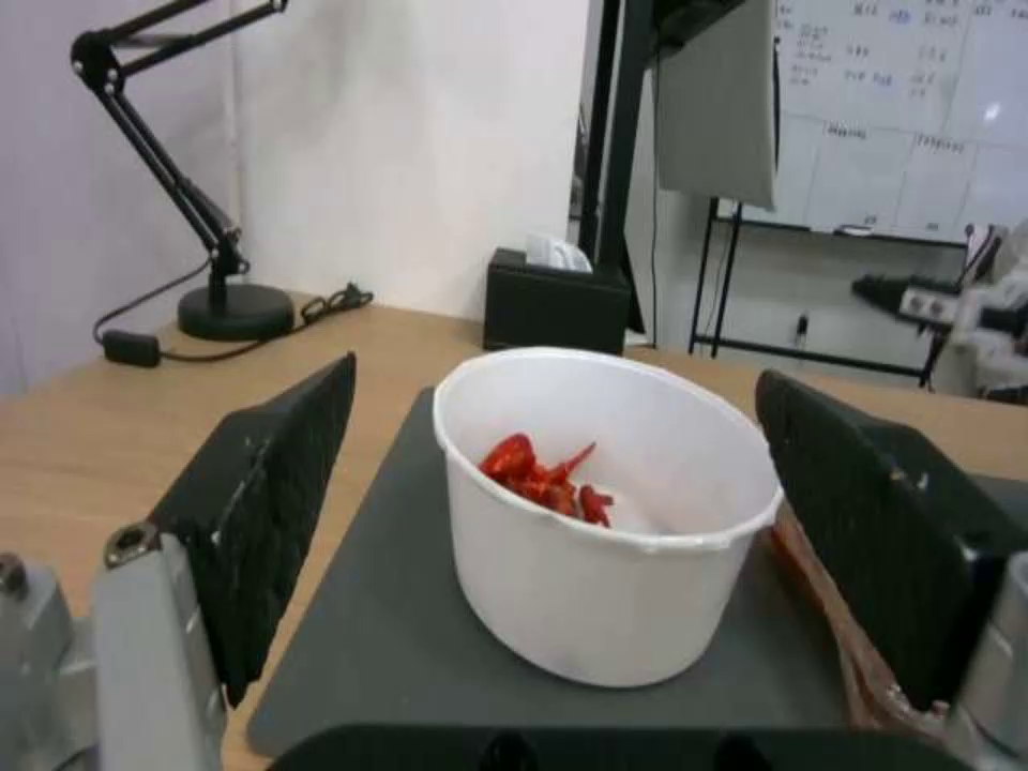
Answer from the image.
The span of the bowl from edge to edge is 0.18 m.
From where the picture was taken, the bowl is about 0.26 m away.
